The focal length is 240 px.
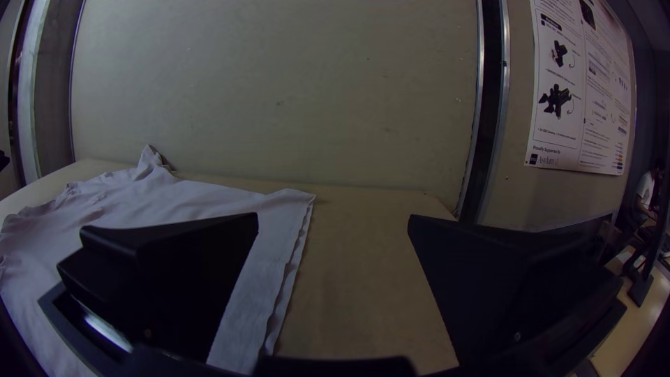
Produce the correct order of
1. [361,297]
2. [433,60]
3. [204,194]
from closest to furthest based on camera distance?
[361,297]
[204,194]
[433,60]

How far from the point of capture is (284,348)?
6.30 inches

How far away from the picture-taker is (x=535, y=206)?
1.945 feet

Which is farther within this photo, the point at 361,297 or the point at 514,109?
the point at 514,109

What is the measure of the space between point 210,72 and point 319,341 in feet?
1.963

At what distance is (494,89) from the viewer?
0.515 meters

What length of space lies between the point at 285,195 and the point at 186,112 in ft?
1.219

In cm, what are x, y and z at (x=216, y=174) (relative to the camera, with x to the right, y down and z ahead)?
(-30.8, 4.1, 57.9)

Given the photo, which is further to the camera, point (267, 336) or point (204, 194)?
point (204, 194)

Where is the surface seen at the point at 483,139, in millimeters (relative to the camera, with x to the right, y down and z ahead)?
(396, -51, 548)

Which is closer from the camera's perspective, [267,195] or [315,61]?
[267,195]

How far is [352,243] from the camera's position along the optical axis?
339mm

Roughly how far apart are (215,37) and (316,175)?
1.449 ft

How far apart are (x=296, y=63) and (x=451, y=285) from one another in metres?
0.537

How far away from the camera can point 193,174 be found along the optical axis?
55.2 centimetres

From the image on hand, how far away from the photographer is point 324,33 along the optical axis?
501 millimetres

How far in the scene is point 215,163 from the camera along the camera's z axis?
574mm

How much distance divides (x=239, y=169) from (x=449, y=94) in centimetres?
55.9

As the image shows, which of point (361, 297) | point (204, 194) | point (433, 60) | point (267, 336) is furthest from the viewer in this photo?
point (433, 60)

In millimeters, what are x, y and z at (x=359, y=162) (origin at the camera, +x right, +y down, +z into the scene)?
(62, 7, 570)

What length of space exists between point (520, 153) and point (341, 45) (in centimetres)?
58.6

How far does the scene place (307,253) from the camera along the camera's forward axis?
0.308 meters

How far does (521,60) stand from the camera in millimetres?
479
